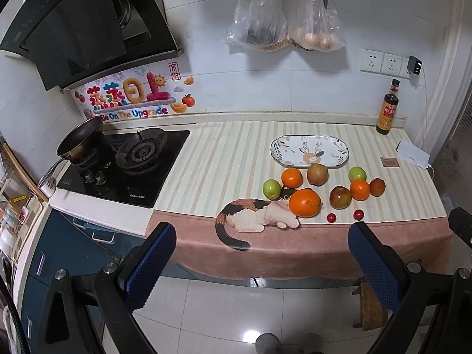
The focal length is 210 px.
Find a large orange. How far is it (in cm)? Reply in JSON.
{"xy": [304, 202], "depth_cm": 51.3}
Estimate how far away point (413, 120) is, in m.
0.771
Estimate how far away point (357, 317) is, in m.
0.868
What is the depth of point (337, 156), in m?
0.695
